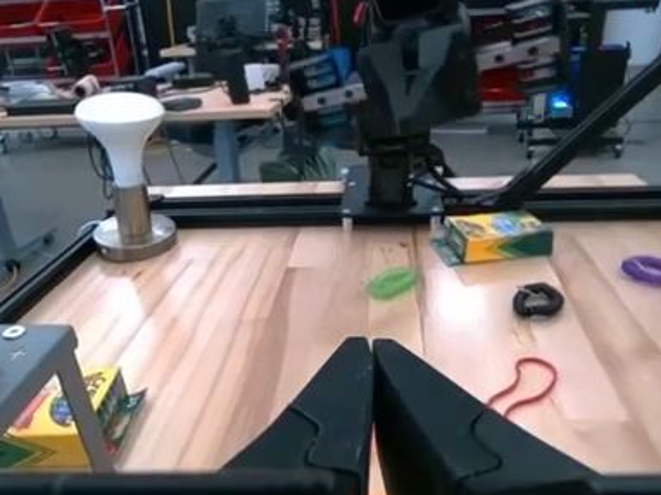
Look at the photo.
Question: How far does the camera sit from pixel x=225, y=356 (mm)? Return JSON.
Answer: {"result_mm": 463}

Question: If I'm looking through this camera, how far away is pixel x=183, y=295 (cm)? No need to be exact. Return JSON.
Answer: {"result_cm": 56}

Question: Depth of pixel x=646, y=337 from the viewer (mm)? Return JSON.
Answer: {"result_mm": 453}

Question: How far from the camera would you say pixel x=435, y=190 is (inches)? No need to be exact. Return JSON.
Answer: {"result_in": 29}

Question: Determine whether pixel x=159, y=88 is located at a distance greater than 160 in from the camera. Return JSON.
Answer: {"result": false}

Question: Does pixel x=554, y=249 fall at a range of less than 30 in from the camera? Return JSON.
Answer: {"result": true}

